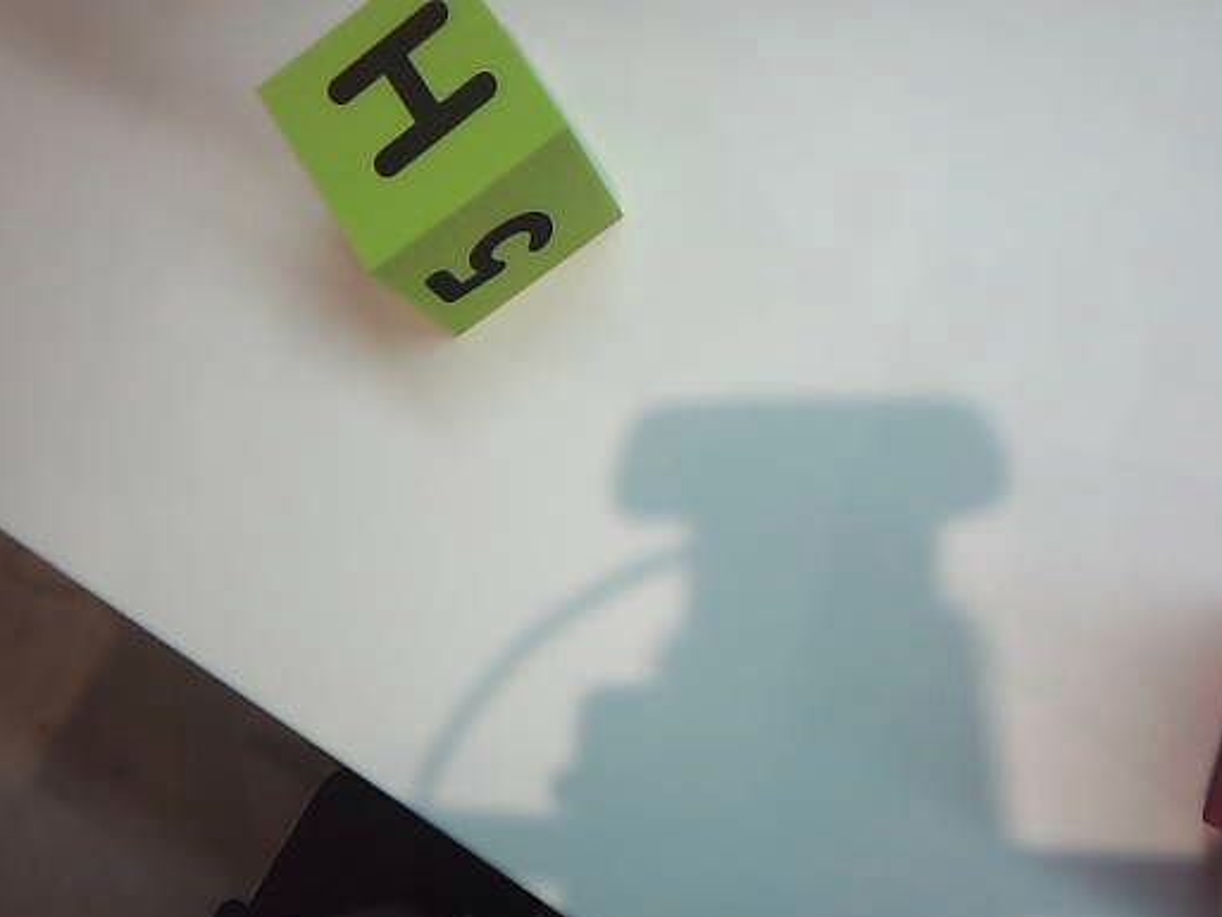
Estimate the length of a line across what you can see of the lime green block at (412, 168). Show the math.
True size ≈ 5.1 cm
Edges: (336, 219), (542, 82)
Size in the image = √((542 − 336)² + (219 − 82)²) = 247 px
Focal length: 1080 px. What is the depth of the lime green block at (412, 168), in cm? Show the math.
Depth = focal length × true size ÷ size in the image = 1080 × 5.1 ÷ 247 = 22.3 cm
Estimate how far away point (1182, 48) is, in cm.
23.9
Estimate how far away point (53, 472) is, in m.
0.296
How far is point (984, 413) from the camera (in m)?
0.243
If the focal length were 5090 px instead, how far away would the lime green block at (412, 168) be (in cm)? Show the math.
Depth = focal length × true size ÷ size in the image = 5090 × 5.1 ÷ 247 = 105.1 cm
